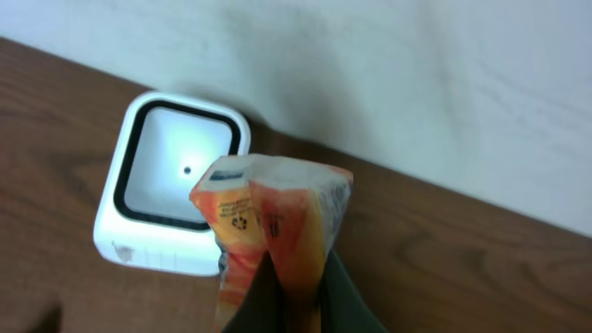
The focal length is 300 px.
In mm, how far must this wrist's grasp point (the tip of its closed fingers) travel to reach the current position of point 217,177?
40

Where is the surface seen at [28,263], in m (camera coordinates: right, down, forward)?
(-0.199, 0.073, 0.223)

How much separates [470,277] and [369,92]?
0.780 ft

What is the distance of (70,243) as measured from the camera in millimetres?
236

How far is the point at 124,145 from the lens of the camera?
7.93 inches

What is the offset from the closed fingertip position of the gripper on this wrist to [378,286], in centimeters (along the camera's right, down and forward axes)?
(8.4, 8.4, 20.0)

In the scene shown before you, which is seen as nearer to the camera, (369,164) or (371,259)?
(371,259)

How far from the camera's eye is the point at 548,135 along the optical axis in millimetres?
263

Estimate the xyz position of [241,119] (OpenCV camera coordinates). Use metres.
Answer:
(-0.039, -0.035, 0.228)

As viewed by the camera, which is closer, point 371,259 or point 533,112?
point 533,112

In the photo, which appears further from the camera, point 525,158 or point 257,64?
point 525,158

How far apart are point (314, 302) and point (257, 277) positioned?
16 mm

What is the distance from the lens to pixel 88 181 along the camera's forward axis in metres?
0.259

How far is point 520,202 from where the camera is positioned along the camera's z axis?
0.370m

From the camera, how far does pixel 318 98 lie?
27.7cm

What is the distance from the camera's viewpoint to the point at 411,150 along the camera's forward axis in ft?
1.054

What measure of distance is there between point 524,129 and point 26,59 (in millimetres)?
468

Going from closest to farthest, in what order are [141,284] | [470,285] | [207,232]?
[207,232] → [141,284] → [470,285]

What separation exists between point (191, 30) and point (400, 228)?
11.08 inches

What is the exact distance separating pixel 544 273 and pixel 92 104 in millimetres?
540

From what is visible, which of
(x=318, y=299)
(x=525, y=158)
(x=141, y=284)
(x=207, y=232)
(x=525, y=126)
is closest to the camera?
(x=318, y=299)

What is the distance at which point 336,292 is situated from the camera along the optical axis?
0.065m

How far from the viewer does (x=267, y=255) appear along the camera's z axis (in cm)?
8.7

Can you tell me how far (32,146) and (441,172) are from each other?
1.339 ft

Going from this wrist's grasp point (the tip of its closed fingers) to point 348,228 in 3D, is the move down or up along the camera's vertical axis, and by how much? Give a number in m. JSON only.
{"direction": "down", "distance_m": 0.030}

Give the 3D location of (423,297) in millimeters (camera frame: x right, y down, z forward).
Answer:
(132, 134, 303)

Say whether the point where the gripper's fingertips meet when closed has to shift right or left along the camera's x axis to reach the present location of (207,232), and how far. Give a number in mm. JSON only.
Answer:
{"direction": "left", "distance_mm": 58}
